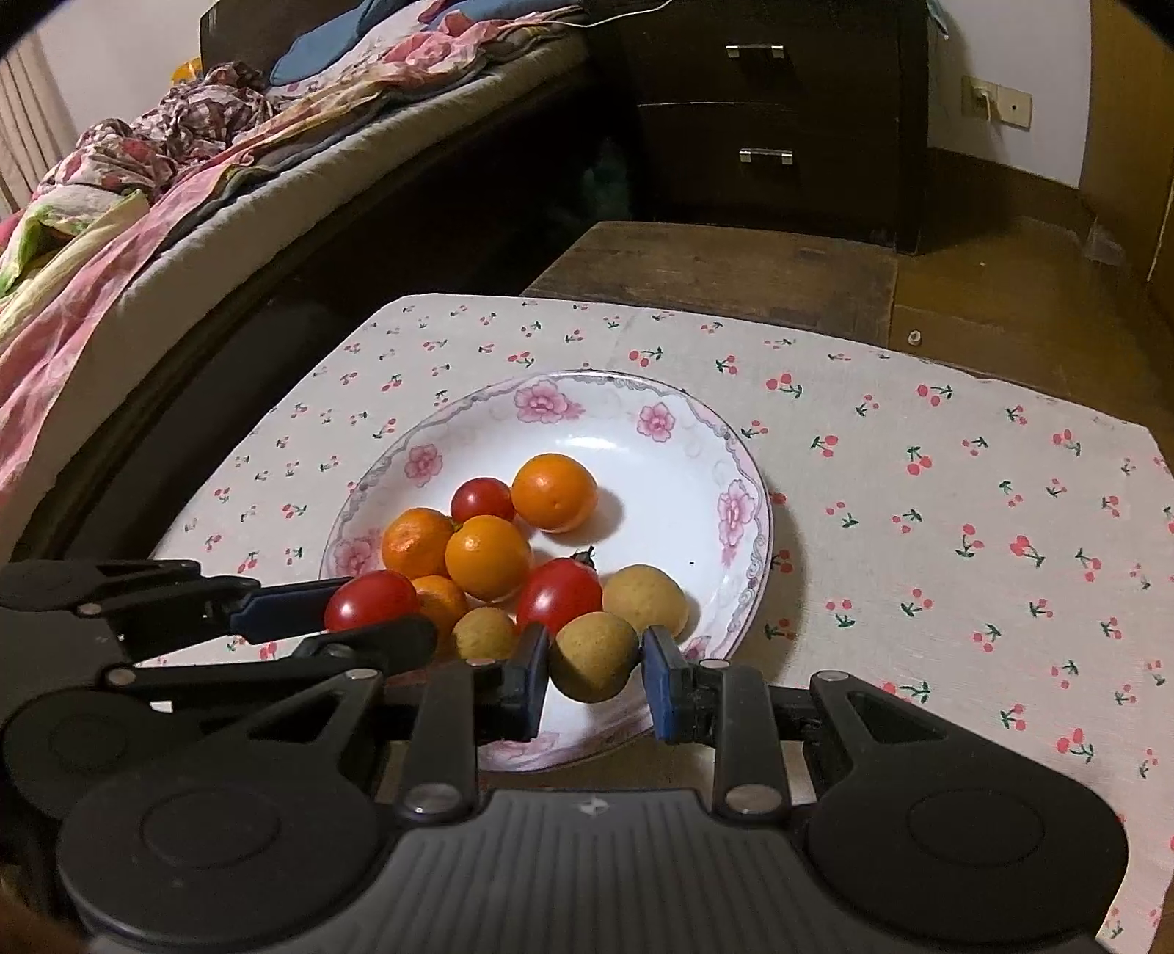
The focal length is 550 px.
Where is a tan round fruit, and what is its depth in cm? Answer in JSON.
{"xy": [595, 655], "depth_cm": 13.3}
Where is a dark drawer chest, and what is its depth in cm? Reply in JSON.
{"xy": [778, 118], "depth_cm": 69.4}
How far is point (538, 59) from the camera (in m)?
0.601
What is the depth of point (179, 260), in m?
0.294
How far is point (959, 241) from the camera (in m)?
0.800
